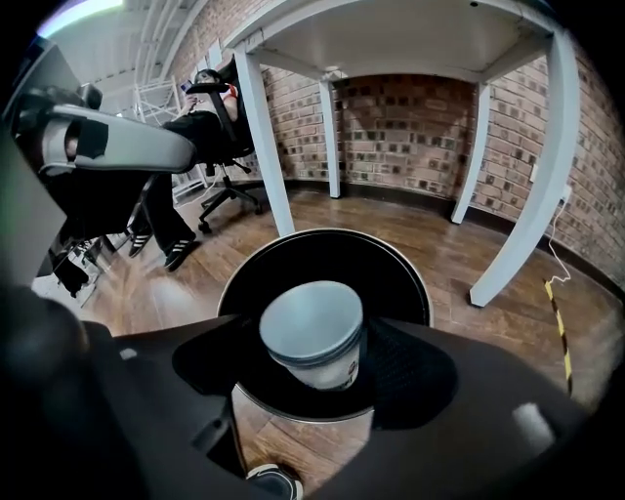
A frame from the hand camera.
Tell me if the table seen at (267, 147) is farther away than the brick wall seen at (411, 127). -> No.
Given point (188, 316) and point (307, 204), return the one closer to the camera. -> Point (188, 316).
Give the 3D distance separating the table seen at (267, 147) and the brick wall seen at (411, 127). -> Around 638 millimetres.
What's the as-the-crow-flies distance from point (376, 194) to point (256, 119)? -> Around 695 millimetres.
